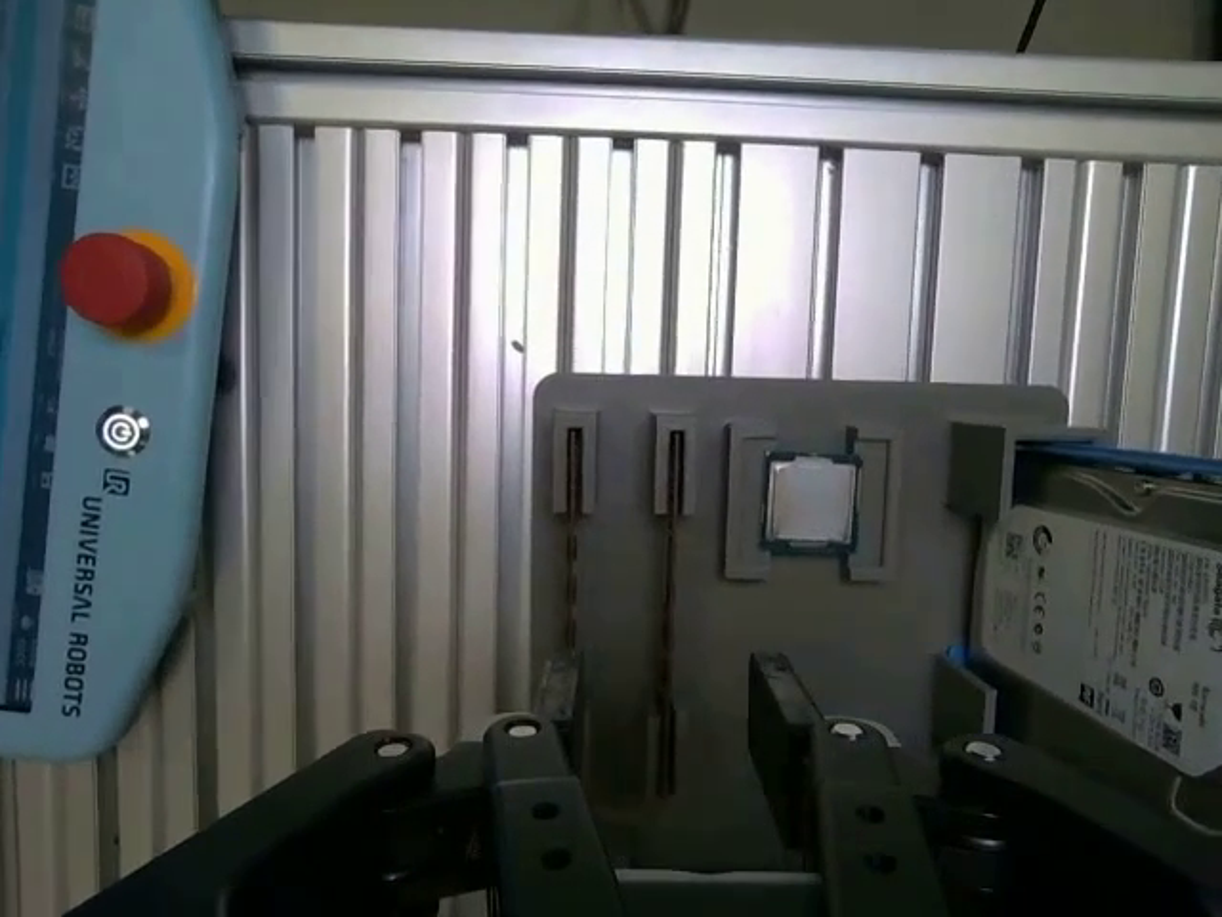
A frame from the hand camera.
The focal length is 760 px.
Estimate the square silver processor near x=810, y=499's real width, not how big it looks in the image. Answer in a sentence. -> Width-wise, the square silver processor near x=810, y=499 comes in at 3.3 cm.
Can you tell how far the hard drive near x=1108, y=612 is from the camera? Answer in a sentence. -> The hard drive near x=1108, y=612 has a depth from the camera of 21.8 cm.
Measure how far the blue teach pendant near x=98, y=384 and the ram near x=671, y=631 are from each other. Answer in a sentence. -> distance from the blue teach pendant near x=98, y=384 to the ram near x=671, y=631 is roughly 21.9 cm
The square silver processor near x=810, y=499 is how far from the grey parts tray near x=898, y=411? Answer in a sentence. -> Taking depth into account, the grey parts tray near x=898, y=411 and the square silver processor near x=810, y=499 are 5.0 cm apart.
